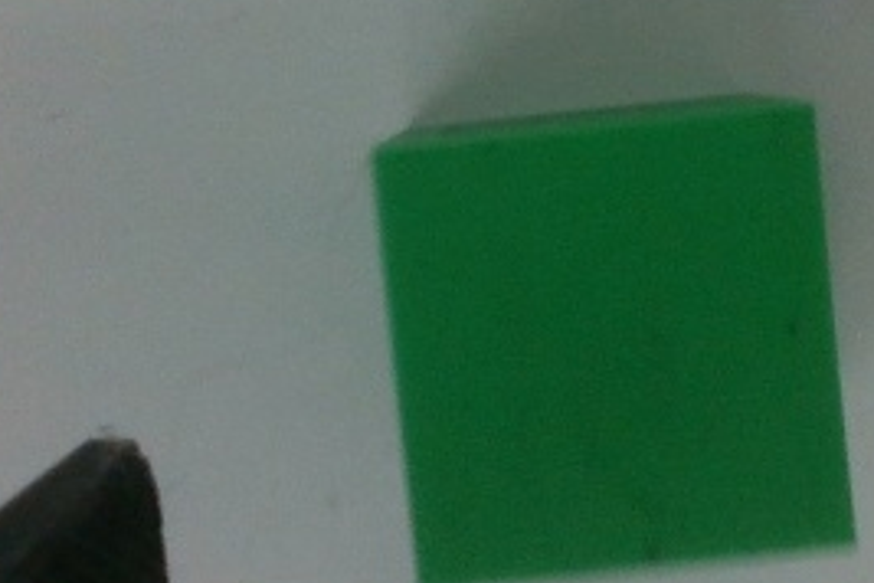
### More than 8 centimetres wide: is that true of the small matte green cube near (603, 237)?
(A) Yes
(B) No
B

